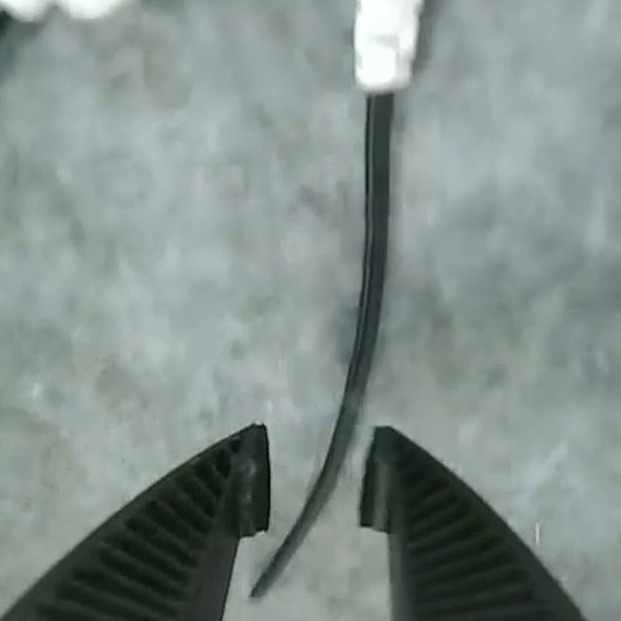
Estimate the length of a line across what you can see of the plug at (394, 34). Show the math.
Real size ~ 1.0 cm
Edge pixels: (353, 32), (417, 36)
Apparent size = sqrt((417 - 353)**2 + (36 - 32)**2) = 64 px
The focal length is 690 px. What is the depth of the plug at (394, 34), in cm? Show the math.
Distance = focal length * real size / apparent size = 690 * 1.0 / 64 = 10.8 cm
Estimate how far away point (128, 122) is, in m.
0.122
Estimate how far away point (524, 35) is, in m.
0.112
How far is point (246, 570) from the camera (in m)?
0.180
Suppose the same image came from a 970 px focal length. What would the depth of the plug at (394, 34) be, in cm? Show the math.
Distance = focal length * real size / apparent size = 970 * 1.0 / 64 = 15.2 cm
